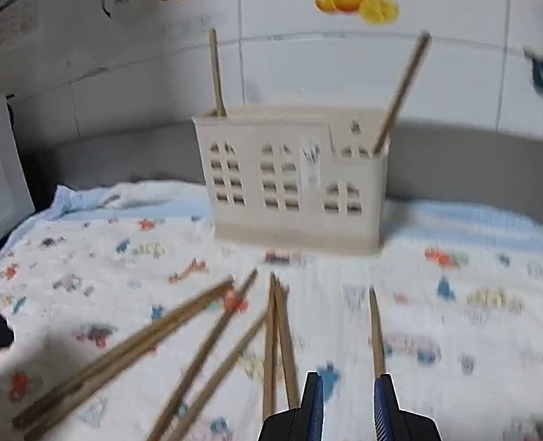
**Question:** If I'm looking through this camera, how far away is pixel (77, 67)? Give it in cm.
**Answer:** 55.1

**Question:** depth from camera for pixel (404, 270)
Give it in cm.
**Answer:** 34.7

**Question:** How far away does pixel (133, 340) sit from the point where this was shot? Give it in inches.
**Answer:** 11.8

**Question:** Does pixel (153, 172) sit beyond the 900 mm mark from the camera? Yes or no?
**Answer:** no

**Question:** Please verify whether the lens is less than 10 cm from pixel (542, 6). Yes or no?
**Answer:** no

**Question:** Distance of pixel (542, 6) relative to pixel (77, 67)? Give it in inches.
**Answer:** 27.0

